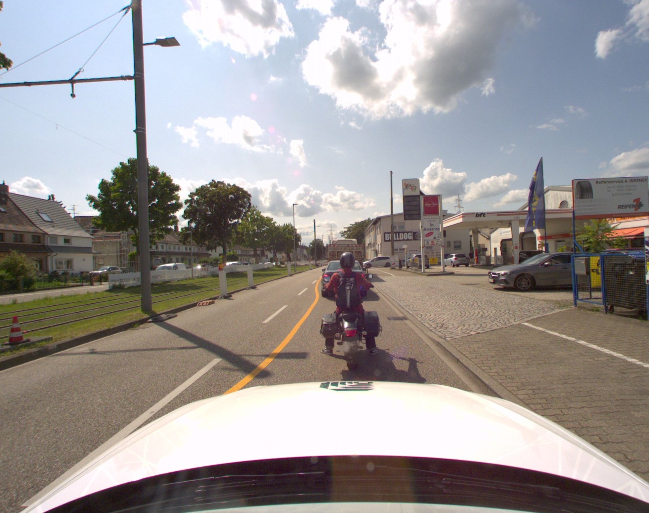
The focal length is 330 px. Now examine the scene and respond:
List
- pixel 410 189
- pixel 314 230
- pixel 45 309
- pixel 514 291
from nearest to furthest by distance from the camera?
pixel 514 291 < pixel 45 309 < pixel 410 189 < pixel 314 230

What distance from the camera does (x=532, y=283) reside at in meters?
11.5

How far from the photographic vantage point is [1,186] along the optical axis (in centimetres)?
3816

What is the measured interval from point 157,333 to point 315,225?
63.5 metres

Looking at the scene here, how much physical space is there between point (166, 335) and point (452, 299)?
819 cm

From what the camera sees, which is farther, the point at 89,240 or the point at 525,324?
the point at 89,240

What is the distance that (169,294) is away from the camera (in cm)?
1787

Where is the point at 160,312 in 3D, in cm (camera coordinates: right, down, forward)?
(-502, 171, 1036)

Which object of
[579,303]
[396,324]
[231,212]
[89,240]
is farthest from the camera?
[89,240]

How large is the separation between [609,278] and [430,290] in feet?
22.6

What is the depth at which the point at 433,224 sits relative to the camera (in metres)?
25.2

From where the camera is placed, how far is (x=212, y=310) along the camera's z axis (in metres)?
10.9

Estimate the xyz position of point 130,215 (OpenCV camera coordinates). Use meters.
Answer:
(-13.62, -2.87, 23.83)

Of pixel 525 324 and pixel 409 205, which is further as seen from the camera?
pixel 409 205

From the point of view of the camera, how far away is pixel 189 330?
25.7 ft

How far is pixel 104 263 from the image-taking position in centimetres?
5011

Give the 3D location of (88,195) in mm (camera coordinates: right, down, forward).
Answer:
(-16759, -4329, 24239)

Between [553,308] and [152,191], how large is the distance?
25.3 meters

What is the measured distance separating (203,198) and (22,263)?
19124 millimetres

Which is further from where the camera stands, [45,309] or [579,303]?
[45,309]

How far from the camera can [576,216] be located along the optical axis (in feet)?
26.0

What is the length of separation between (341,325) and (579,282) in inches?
269

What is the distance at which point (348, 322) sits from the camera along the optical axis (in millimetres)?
4678
